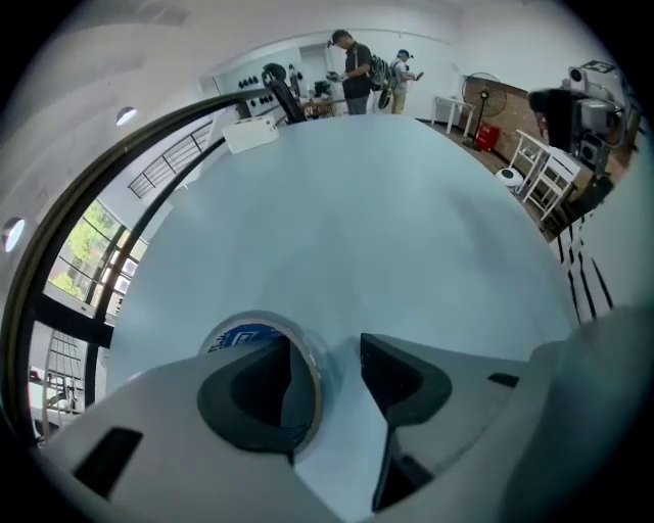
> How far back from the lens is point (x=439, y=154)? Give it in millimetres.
Roughly 248 mm.
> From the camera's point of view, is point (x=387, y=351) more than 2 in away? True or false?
true
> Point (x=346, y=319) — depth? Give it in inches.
Depth: 4.9 in.
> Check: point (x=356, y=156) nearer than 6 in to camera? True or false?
false
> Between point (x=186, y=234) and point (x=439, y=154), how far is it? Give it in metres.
Estimated: 0.543 m.
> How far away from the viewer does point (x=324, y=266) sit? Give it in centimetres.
It's 15.4 cm away.
